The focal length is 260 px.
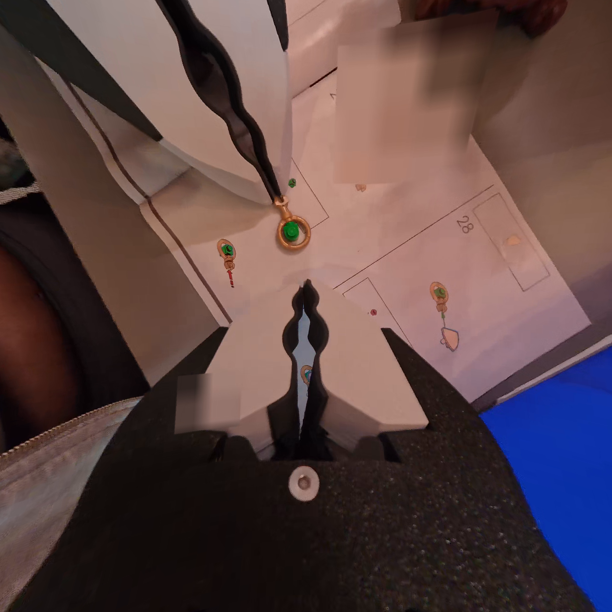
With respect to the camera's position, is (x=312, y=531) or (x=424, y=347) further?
(x=424, y=347)

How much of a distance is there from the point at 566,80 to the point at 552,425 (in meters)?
0.182

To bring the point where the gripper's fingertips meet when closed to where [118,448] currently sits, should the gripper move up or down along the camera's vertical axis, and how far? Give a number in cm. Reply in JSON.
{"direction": "down", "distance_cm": 4.3}

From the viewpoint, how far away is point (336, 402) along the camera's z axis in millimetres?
69

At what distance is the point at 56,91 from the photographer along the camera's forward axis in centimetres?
14.4

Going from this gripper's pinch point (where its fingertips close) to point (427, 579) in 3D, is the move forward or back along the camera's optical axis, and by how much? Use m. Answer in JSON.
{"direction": "back", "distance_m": 0.104}

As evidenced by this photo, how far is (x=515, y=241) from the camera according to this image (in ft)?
0.474

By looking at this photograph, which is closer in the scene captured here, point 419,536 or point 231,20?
point 419,536

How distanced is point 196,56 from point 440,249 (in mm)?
169

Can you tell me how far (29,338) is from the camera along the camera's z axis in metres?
0.160

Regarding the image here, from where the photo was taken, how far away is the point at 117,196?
14.6 centimetres

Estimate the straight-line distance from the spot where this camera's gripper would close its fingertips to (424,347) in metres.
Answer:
0.078

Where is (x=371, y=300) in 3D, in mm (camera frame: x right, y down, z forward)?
(37, -3, 147)

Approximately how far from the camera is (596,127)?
0.142 m

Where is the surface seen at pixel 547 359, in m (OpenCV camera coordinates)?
(0.137, 0.030, 0.146)

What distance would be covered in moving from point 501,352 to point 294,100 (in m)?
0.184

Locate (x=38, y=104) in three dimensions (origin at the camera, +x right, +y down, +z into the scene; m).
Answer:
(-0.150, -0.113, 0.144)

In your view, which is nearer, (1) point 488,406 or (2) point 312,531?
(2) point 312,531

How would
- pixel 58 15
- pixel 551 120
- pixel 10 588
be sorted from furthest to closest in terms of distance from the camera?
pixel 551 120
pixel 10 588
pixel 58 15

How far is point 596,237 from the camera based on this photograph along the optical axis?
0.471ft

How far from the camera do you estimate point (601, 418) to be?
10.0 centimetres

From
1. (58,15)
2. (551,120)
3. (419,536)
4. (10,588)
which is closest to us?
(419,536)

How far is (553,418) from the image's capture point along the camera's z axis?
0.111m

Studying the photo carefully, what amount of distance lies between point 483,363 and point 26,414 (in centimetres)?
26.7

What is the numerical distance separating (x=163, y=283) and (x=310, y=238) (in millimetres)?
89

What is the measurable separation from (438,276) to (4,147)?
331mm

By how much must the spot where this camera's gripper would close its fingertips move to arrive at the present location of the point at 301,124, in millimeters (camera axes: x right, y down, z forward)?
(-1, -91, 0)
